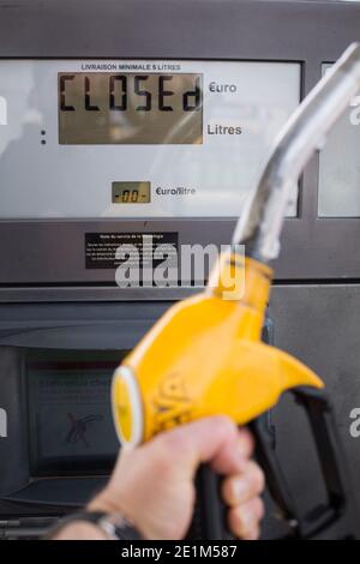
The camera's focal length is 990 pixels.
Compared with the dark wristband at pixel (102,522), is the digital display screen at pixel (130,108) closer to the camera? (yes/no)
No
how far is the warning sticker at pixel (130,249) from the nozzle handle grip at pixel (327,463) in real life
Approx. 0.48 m
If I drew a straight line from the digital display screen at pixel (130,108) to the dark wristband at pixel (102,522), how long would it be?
Approx. 0.60 m
